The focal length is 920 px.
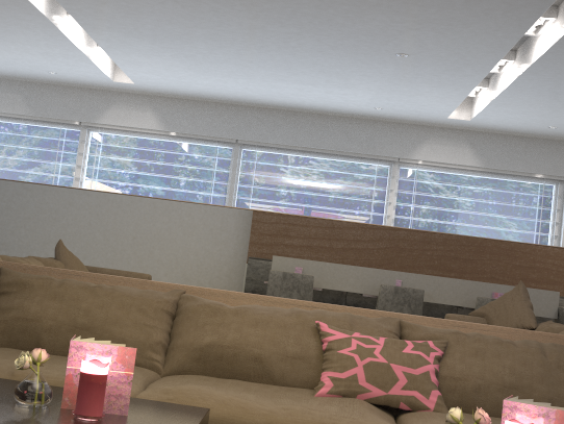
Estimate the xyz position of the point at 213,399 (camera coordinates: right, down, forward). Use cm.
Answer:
(-20, 55, 273)

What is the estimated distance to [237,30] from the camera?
6.83m

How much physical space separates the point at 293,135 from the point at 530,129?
2.46 metres

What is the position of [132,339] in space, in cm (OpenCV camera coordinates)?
(-52, 44, 320)

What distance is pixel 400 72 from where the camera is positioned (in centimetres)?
761

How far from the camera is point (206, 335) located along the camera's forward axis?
10.5 ft

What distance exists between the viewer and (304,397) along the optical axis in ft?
9.86

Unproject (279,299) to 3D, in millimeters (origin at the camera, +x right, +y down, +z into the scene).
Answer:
(-12, 333, 3537)

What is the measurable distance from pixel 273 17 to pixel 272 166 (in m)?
3.99

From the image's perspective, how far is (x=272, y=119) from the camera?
10.1m

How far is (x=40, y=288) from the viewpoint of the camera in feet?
10.8

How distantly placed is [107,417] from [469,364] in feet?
4.85

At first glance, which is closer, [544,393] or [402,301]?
[544,393]

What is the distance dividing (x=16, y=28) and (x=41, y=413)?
6126 millimetres

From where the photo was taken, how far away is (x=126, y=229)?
3.57 metres

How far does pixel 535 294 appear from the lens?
11.5ft

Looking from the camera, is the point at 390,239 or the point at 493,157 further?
the point at 493,157

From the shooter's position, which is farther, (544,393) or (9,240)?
(9,240)

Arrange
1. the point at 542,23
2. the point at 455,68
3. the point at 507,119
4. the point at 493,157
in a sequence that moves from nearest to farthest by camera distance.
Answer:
the point at 542,23
the point at 455,68
the point at 507,119
the point at 493,157

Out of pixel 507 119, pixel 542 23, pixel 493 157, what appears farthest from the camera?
pixel 493 157

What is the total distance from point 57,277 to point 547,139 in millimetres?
7506

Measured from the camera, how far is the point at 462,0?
5.51 metres

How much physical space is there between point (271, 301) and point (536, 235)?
7135 millimetres
